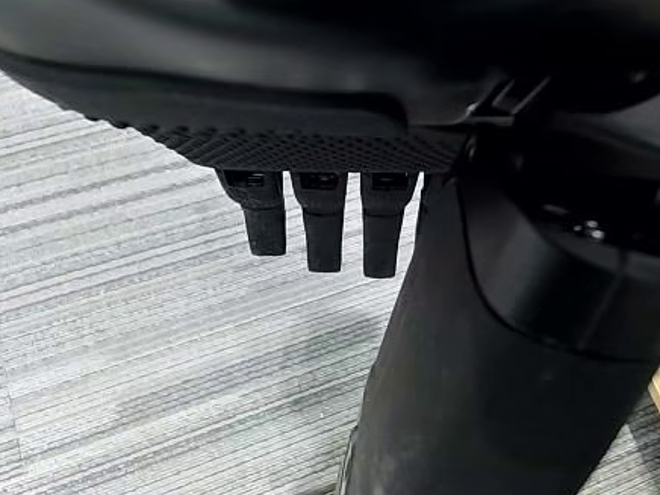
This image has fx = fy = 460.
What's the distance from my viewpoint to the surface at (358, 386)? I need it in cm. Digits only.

55.7

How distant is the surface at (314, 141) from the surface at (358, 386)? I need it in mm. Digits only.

516

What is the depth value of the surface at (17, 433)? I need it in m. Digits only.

0.551

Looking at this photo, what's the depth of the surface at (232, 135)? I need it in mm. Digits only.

78

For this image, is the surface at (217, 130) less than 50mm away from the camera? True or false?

False

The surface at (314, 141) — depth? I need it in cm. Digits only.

7.9

